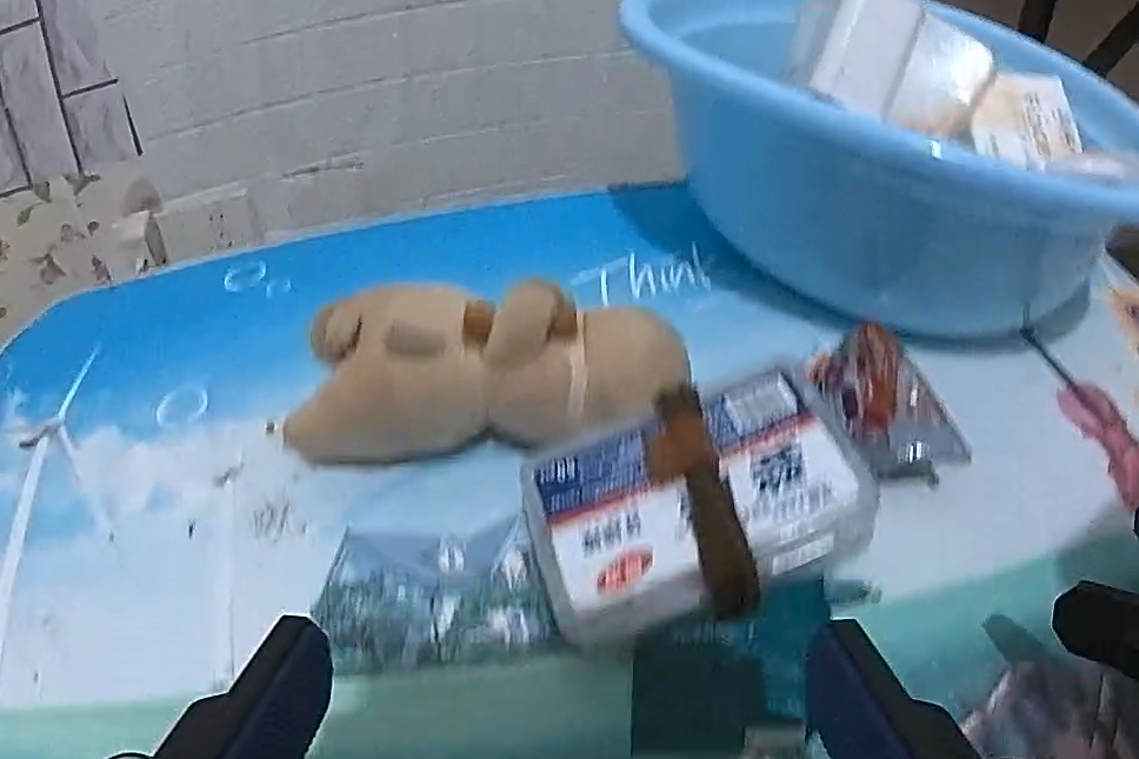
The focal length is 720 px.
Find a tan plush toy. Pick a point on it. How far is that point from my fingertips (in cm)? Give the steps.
Where the fingertips would meet: at (563, 621), depth ≈ 13.1 cm
Tan plush toy: at (399, 395), depth ≈ 18.9 cm
Forward = object depth − fingertip depth = 18.9 − 13.1 = 5.8 cm
Right of the fingertips ≈ -4.4 cm
Down from the fingertips ≈ -4.5 cm
Distance = √(forward² + right² + down²) = √(5.8² + (-4.4)² + (-4.5)²) = 8.6 cm
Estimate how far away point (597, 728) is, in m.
0.159
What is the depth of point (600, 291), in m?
0.273
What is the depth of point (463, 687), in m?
0.167
